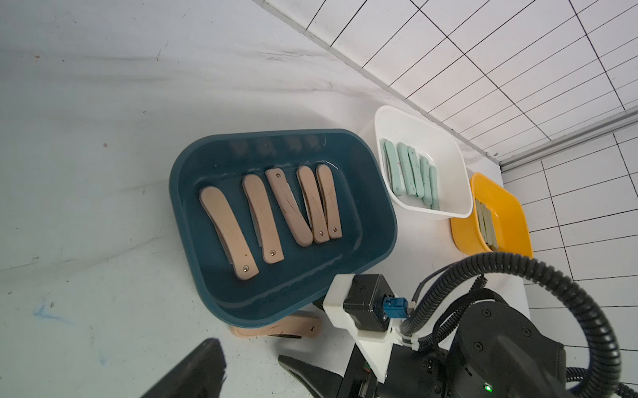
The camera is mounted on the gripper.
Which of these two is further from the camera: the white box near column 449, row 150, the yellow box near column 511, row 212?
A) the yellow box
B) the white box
A)
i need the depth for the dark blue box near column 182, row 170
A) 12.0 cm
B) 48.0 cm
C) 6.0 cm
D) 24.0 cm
D)
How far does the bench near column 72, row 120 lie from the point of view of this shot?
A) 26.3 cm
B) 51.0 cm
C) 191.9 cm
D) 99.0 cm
A)
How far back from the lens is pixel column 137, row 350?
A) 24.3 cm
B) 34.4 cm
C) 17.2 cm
A)
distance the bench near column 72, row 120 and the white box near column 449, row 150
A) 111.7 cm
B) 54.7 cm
B)
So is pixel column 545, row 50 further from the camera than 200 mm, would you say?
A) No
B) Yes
B)
